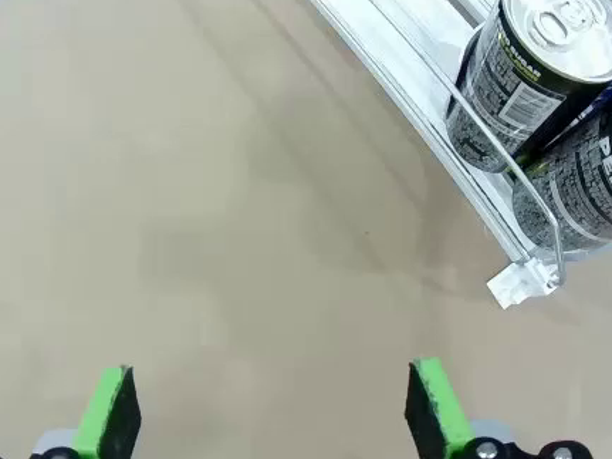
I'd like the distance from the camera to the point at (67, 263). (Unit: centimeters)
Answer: 27.2 centimeters
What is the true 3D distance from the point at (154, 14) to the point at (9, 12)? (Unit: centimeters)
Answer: 12.0 centimeters
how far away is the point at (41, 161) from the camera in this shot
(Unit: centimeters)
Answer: 28.2 centimeters
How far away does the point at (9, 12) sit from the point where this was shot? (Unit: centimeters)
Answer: 30.0 centimeters
